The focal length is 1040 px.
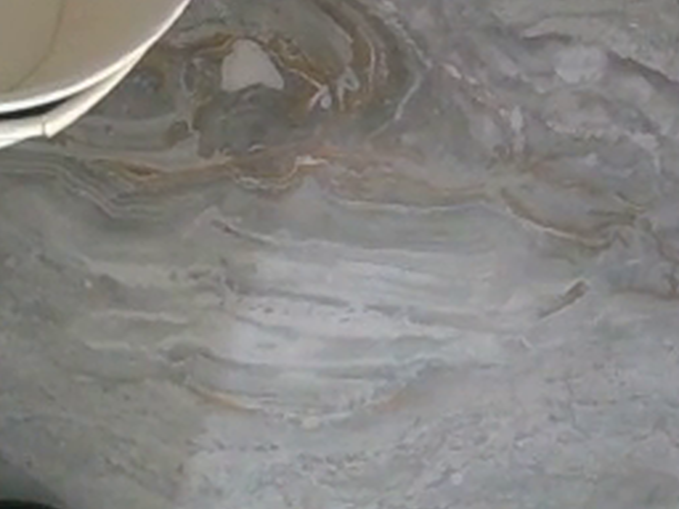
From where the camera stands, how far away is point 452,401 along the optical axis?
383 millimetres

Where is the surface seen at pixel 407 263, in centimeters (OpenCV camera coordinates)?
(2.5, 0.3, 37.6)

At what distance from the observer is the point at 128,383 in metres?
0.342

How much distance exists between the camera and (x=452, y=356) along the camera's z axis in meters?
0.383

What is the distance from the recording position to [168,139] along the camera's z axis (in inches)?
13.62

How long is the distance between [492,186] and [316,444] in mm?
114

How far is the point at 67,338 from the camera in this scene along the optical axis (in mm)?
335

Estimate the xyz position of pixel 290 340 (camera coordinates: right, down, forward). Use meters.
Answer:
(-0.016, 0.029, 0.361)

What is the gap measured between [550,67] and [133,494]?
0.712ft

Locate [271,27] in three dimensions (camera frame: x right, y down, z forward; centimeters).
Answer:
(-2.3, -7.8, 35.8)

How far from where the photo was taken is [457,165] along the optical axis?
1.257 ft

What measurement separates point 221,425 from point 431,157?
12.0 cm

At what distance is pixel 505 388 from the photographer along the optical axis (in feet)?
1.281

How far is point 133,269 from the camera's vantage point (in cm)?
34.2

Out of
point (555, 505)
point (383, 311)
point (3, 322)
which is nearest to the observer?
point (3, 322)

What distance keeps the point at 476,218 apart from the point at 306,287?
7.1 centimetres

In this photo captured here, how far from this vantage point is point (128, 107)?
0.341m

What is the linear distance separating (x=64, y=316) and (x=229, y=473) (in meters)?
0.076

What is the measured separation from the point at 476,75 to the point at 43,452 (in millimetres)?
200

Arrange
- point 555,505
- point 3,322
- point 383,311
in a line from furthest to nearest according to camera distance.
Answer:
point 555,505 > point 383,311 > point 3,322

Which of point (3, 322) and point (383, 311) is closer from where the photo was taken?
point (3, 322)
